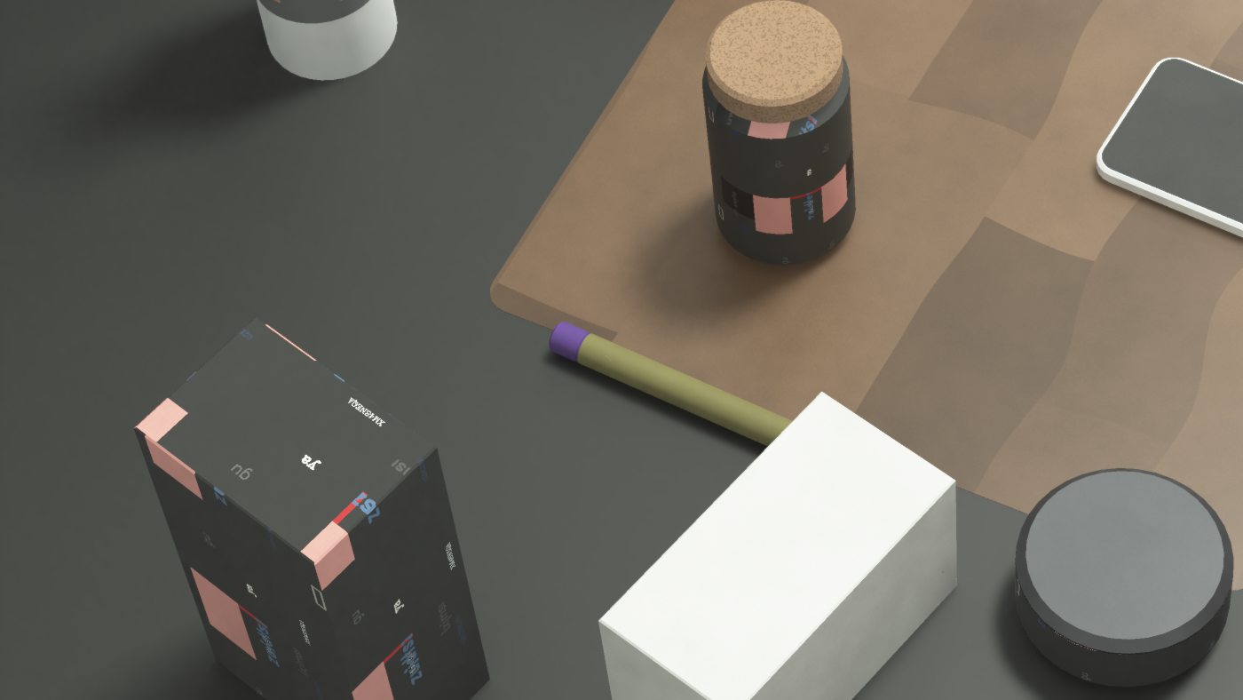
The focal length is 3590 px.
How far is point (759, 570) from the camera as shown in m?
1.365

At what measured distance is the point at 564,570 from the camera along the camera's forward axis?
57.73 inches

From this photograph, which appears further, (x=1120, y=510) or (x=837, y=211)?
(x=837, y=211)

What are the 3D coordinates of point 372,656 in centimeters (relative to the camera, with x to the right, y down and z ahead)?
(-9.3, 11.5, 134.9)

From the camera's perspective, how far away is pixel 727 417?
1489mm

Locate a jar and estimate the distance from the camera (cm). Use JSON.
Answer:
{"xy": [779, 132], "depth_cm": 146.4}

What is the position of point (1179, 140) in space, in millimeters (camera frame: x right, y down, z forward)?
(241, -90, 1554)

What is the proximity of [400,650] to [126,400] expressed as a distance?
0.231 metres

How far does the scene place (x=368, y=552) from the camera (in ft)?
4.270

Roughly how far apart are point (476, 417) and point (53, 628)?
0.196 metres

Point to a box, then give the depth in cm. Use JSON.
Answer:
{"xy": [312, 531], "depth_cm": 128.3}

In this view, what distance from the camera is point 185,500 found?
1333 mm

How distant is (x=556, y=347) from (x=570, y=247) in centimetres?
6.0

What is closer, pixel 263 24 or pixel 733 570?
pixel 733 570

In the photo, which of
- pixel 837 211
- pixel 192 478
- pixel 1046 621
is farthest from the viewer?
pixel 837 211

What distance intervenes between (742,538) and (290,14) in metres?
0.363

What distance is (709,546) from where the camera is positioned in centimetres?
137.3

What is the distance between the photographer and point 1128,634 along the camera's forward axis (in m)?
1.388

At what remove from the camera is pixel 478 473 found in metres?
1.497
